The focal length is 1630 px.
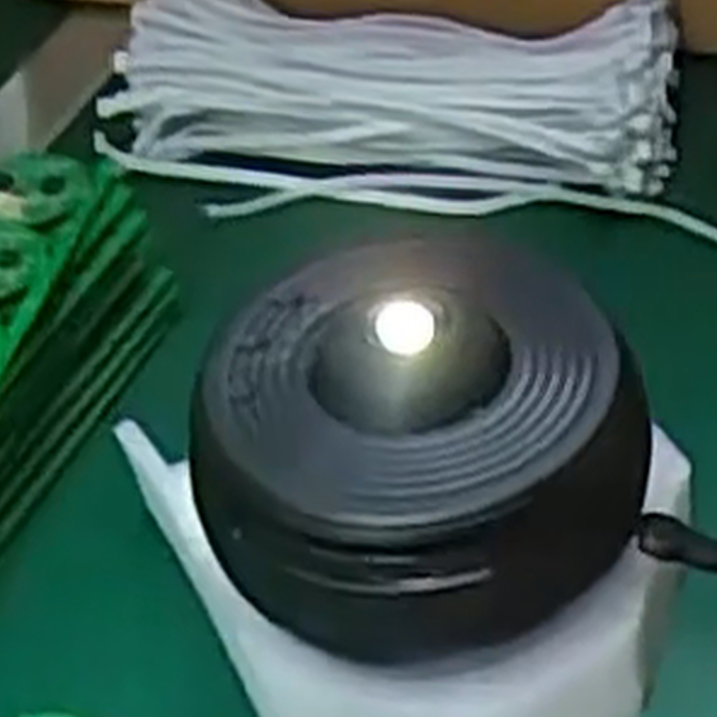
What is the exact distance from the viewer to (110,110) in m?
0.594

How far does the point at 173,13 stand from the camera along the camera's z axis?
600mm

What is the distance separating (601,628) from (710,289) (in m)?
0.183

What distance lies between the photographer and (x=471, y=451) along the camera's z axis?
349 mm

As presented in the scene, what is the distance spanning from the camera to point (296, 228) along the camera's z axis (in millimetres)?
576

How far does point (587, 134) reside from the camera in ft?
1.745

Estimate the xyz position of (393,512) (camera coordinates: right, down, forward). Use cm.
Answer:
(0.7, 3.2, 34.0)

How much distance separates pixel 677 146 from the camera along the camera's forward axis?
0.557 meters

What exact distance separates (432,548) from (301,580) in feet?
0.103

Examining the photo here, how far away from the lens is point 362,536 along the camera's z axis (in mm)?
342

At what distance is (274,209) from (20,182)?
109 mm

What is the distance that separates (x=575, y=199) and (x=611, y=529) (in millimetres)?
191

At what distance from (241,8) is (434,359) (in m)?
0.282

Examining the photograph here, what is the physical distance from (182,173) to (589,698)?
27.2cm

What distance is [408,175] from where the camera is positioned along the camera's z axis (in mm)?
564

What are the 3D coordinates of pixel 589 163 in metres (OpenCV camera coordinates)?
(0.076, -0.064, 0.533)

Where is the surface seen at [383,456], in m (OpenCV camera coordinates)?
(0.006, 0.021, 0.352)

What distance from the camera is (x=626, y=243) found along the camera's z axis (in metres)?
0.545
